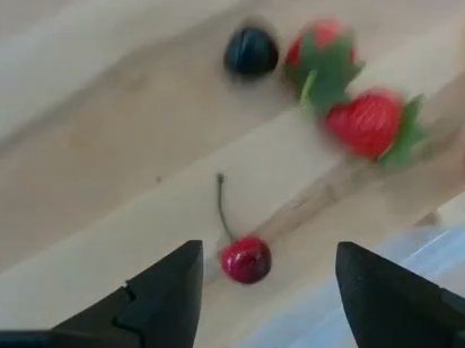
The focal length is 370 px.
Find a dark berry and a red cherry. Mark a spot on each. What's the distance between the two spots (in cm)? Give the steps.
Dark berry: pixel (249, 52), depth ≈ 17.2 cm
Red cherry: pixel (246, 258), depth ≈ 18.8 cm
Offset in the image plane ≈ 10.0 cm
Depth offset = 18.8 − 17.2 = 1.6 cm
Total distance = √(offset in the image plane² + depth offset²) = √(10.0² + 1.6²) = 10.1 cm
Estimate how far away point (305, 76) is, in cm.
18.1
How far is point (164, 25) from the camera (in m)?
0.194
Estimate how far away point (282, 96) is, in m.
0.204
